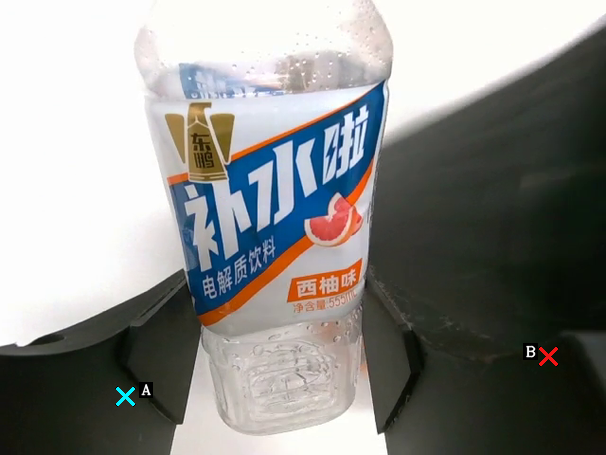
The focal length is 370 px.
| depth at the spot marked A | 6.0 centimetres |
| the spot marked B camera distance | 3.2 centimetres |
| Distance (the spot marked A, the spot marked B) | 6.0 centimetres |
